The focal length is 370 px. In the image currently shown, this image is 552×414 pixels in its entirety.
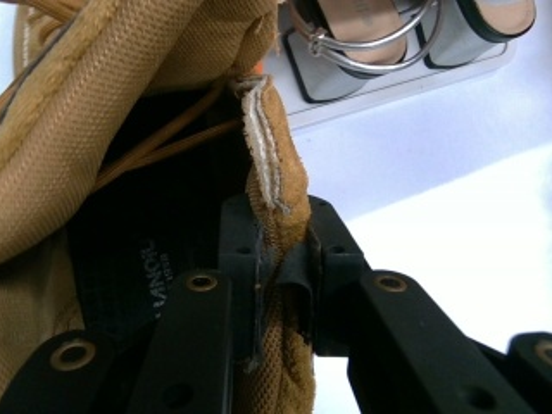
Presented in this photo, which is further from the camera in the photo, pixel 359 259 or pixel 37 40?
pixel 37 40

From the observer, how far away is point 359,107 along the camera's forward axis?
0.275 metres

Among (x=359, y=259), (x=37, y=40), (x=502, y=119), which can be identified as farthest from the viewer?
(x=502, y=119)

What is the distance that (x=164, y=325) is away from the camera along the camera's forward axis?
6.1cm

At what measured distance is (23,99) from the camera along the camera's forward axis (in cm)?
7.0

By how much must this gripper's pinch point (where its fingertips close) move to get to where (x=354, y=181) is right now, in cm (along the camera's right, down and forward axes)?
(5.7, -2.5, 16.8)

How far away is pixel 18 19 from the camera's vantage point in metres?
0.199

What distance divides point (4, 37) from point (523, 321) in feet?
1.433

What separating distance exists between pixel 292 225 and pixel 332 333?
26 mm

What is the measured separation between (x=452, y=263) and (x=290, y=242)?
0.859 ft

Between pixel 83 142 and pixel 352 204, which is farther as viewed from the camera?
pixel 352 204

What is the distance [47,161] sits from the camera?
0.227 feet

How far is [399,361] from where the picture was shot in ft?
0.196

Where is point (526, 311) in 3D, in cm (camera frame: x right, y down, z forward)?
(21.3, 8.9, 33.9)

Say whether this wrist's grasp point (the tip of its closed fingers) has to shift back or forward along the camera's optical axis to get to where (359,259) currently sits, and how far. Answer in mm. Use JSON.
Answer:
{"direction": "back", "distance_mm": 33}

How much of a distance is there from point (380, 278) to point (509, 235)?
31.2 cm

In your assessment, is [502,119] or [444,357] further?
[502,119]

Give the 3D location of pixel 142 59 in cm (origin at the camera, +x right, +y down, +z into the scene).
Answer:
(-2.7, -3.0, 7.2)

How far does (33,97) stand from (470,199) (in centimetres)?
32.6

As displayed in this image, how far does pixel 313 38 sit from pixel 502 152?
230 millimetres

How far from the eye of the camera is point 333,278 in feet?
0.262

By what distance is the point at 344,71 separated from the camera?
218 mm

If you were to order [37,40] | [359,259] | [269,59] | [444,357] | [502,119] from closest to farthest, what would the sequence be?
[444,357]
[359,259]
[37,40]
[269,59]
[502,119]

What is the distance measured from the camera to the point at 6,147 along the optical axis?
0.069 metres

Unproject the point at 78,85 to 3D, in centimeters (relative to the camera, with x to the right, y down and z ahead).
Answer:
(-3.8, -2.4, 6.8)

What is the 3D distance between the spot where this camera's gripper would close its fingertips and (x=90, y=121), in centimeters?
6.0

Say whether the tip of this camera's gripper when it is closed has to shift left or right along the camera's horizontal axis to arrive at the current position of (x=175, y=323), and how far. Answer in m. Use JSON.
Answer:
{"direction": "left", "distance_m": 0.017}
